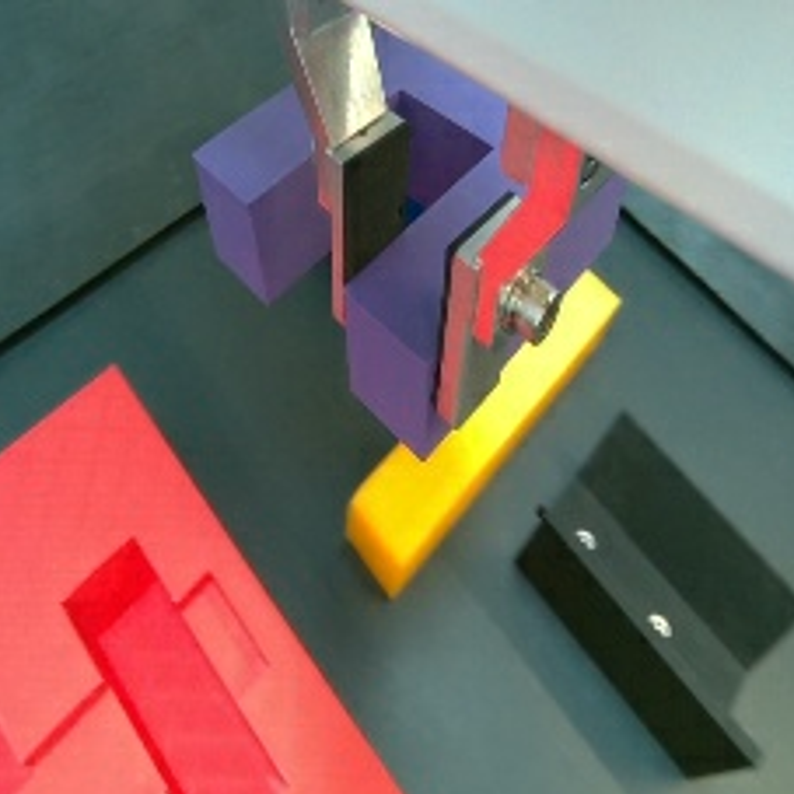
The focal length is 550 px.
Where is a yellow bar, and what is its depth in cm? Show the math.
Position in the image: (407, 505)
Endpoints: (365, 558), (592, 274)
Size in the image = √((592 − 365)² + (558 − 274)²) = 364 px
True size ≈ 19.9 cm
Depth = focal length × true size ÷ size in the image = 550 × 19.9 ÷ 364 = 30.1 cm
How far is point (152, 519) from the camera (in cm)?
24.0
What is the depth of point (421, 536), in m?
0.269
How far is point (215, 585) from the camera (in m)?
0.241
